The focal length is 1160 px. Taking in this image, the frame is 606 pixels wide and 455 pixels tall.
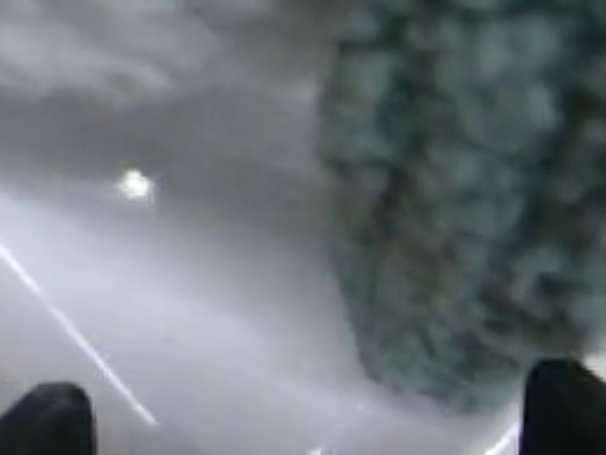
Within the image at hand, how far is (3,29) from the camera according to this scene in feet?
0.323

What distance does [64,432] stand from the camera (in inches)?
4.14

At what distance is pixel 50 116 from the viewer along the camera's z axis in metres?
0.166

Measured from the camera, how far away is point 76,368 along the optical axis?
0.547 ft

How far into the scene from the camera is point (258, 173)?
0.176 m

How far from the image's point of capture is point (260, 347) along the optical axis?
6.85 inches

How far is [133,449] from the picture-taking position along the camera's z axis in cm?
16.8

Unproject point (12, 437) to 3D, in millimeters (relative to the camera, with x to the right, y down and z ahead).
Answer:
(-25, 18, 102)

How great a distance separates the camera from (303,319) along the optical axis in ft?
0.577

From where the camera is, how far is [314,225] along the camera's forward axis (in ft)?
0.583
